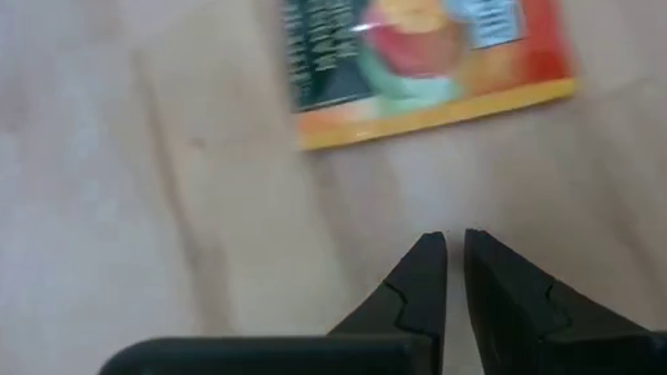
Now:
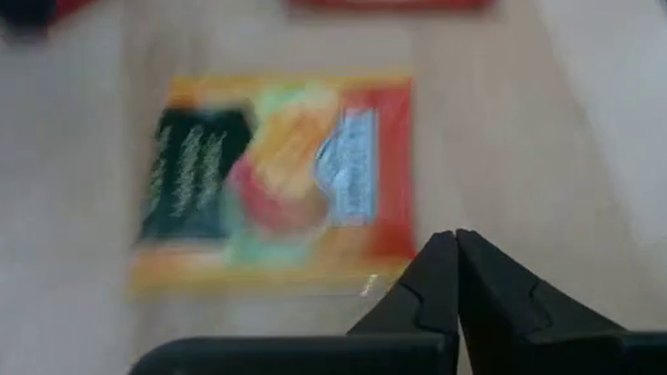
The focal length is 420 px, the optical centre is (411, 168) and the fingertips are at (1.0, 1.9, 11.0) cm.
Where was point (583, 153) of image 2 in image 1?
out of view
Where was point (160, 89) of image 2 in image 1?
out of view
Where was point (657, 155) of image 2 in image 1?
out of view
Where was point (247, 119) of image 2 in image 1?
out of view
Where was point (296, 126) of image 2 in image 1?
out of view
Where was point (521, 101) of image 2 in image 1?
out of view
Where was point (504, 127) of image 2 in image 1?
out of view
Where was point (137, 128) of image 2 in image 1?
[262, 7]
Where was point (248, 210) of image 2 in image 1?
[386, 60]
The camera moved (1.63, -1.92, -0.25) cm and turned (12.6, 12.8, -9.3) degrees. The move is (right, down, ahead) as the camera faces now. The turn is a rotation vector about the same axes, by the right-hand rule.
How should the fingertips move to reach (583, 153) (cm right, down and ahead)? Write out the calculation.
In image 1: out of view, so can't triangulate
Depth ~ 13.0 cm
Right of the camera = (x - centre x) * depth / focal length = (583 - 411) * 13.0 / 420 = 5.3 cm
Down from the camera = (y - centre y) * depth / focal length = (153 - 168) * 13.0 / 420 = -0.5 cm
From the fingertips = (right, down, depth) - fingertips = (5.3, -0.5, 13.0) - (1.0, 1.9, 11.0) = (4.3, -2.4, 2.0) cm
Is that point where the fingertips would close? no
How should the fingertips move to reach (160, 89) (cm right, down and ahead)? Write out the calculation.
In image 1: out of view, so can't triangulate
Depth ~ 13.4 cm
Right of the camera = (x - centre x) * depth / focal length = (160 - 411) * 13.4 / 420 = -8.0 cm
Down from the camera = (y - centre y) * depth / focal length = (89 - 168) * 13.4 / 420 = -2.5 cm
From the fingertips = (right, down, depth) - fingertips = (-8.0, -2.5, 13.4) - (1.0, 1.9, 11.0) = (-9.0, -4.4, 2.4) cm
Is that point where the fingertips would close? no
